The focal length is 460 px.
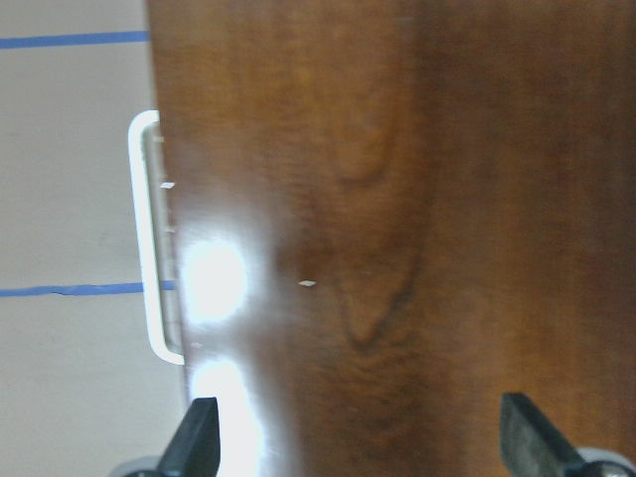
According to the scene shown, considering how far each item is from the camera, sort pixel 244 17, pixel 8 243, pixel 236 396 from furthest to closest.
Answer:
pixel 8 243 > pixel 236 396 > pixel 244 17

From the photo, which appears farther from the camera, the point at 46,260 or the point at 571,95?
the point at 46,260

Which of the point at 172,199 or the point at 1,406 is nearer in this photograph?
the point at 172,199

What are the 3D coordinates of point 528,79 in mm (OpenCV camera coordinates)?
(109, -84, 241)

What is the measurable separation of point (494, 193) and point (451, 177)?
0.025 meters

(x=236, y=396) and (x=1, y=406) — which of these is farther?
(x=1, y=406)

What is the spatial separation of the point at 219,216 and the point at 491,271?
150 mm

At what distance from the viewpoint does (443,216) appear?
0.811 ft

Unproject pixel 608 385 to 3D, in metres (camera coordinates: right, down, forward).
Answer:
(0.162, 0.081, 0.258)

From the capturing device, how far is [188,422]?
12.8 centimetres

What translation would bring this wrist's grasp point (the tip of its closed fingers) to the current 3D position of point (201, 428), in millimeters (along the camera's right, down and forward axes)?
(-45, -6, -35)

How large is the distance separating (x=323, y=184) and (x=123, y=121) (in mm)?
293

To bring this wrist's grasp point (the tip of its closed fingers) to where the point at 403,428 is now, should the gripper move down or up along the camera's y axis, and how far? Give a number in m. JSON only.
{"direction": "down", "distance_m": 0.049}

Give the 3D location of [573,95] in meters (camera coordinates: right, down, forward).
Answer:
(0.133, -0.076, 0.242)

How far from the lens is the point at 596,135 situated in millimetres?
244

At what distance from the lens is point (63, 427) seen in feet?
1.582

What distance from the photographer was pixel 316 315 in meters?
0.252

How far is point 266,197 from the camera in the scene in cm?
24.4

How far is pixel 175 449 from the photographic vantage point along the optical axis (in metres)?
0.115

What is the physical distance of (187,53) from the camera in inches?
9.29

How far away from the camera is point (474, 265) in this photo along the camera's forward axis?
250mm

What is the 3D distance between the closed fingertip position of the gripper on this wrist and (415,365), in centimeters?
10.5

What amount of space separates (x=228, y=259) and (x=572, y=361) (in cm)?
19.9

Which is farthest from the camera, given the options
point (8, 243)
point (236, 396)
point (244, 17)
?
point (8, 243)

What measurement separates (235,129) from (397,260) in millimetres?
110

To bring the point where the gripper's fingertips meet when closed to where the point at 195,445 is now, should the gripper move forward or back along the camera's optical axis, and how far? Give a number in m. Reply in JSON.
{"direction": "back", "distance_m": 0.041}

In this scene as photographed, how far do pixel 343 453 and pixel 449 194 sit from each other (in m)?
0.157
